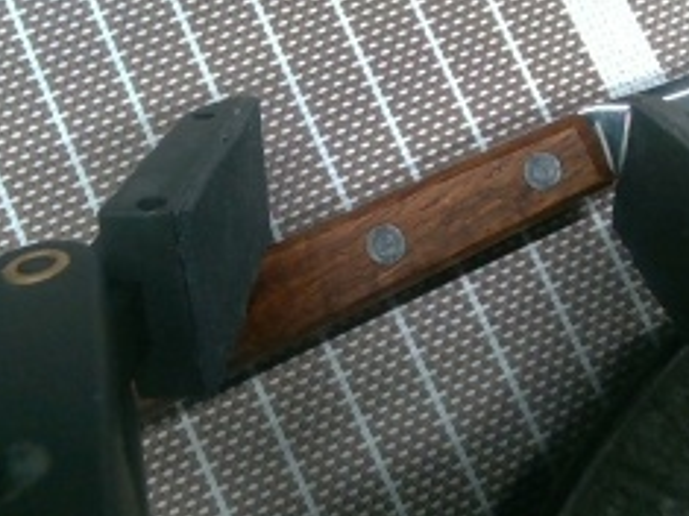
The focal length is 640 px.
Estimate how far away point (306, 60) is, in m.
0.143
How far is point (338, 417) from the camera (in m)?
0.133
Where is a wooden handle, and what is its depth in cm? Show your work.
Location: (473, 206)
Opposite edges: (386, 197), (427, 276)
Size in the image = √((427 - 386)² + (276 - 197)²) = 89 px
Real size ≈ 1.8 cm
Depth = focal length · real size / size in the image = 640 · 1.8 / 89 = 12.9 cm
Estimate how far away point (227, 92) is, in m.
0.142
